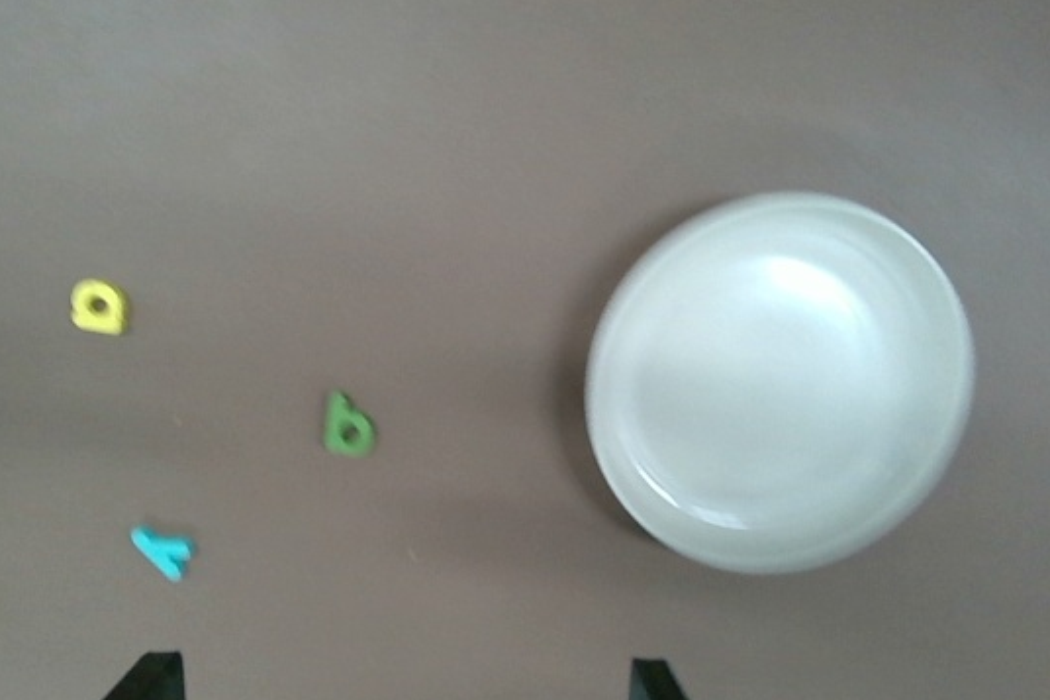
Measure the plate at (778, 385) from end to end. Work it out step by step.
Real size ≈ 19.8 cm
Edge pixels: (639, 522), (918, 243)
Apparent size = √((918 − 639)² + (522 − 243)²) = 395 px
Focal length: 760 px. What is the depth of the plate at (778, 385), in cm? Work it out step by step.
Depth = focal length × real size / apparent size = 760 × 19.8 / 395 = 38.1 cm
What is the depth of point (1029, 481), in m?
0.426
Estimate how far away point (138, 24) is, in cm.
36.6
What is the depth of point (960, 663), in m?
0.454
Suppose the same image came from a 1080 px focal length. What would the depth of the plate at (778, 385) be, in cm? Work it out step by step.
Depth = focal length × real size / apparent size = 1080 × 19.8 / 395 = 54.1 cm
